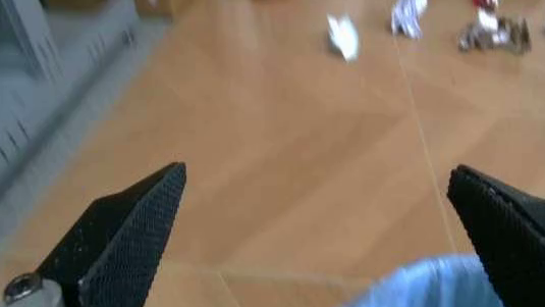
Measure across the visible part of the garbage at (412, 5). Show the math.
Physical size ~ 9.8 cm
Edges: (397, 2), (426, 8)
Size in the image = sqrt((426 - 397)**2 + (8 - 2)**2) = 30 px
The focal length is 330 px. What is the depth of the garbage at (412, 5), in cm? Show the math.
Distance from the camera = focal length * physical size / size in the image = 330 * 9.8 / 30 = 107.8 cm
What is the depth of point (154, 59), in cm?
98.0
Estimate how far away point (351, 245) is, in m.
0.556
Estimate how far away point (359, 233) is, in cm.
57.0
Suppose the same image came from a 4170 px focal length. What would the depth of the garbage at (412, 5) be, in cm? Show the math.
Distance from the camera = focal length * physical size / size in the image = 4170 * 9.8 / 30 = 1362.2 cm
